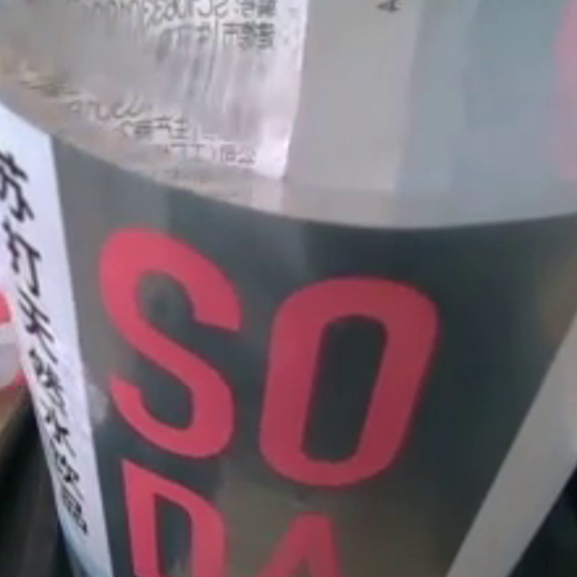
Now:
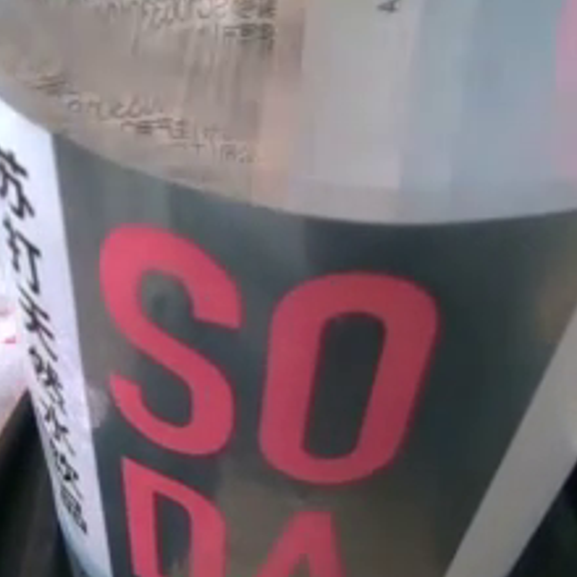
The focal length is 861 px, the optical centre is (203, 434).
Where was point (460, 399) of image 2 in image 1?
on the gripper
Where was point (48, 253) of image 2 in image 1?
on the gripper
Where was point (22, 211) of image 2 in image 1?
on the gripper
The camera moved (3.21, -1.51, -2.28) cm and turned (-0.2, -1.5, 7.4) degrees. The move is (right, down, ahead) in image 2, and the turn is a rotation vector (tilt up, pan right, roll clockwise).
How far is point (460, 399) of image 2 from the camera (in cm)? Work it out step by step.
In image 1: it moves with the camera, so can't triangulate
Depth ≈ 6.0 cm
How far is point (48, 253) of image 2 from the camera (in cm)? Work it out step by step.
In image 1: it moves with the camera, so can't triangulate
Depth ≈ 6.0 cm
